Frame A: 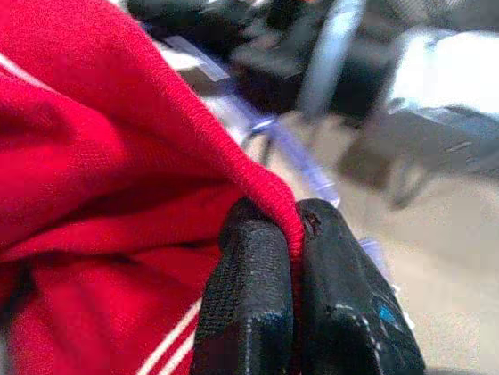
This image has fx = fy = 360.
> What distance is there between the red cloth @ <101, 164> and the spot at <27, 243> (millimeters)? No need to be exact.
Approx. 52 mm.
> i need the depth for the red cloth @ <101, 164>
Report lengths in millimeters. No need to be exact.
Approx. 102 mm.
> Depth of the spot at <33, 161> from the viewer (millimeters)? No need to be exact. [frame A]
Approx. 106 mm.
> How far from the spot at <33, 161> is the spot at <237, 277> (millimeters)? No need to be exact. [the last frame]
Approx. 79 mm.
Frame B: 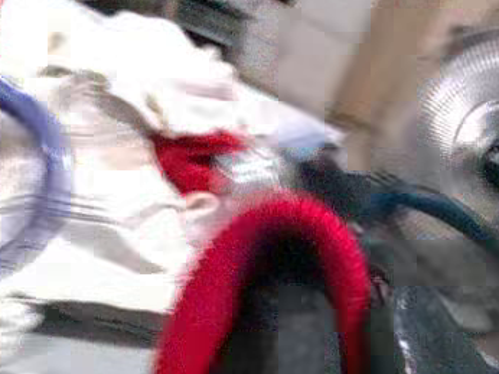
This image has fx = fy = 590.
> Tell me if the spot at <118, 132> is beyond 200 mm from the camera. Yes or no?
Yes.
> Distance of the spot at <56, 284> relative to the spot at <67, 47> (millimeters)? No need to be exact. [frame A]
Approx. 95 mm.
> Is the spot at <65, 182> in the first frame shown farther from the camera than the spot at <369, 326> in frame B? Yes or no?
Yes.
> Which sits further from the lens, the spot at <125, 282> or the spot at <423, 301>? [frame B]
The spot at <125, 282>.
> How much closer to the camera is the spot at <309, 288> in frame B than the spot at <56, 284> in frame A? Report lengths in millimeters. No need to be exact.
72 mm.
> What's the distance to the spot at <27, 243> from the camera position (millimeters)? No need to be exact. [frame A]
Approx. 128 mm.
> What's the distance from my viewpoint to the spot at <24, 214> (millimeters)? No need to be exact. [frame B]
Approx. 409 mm.
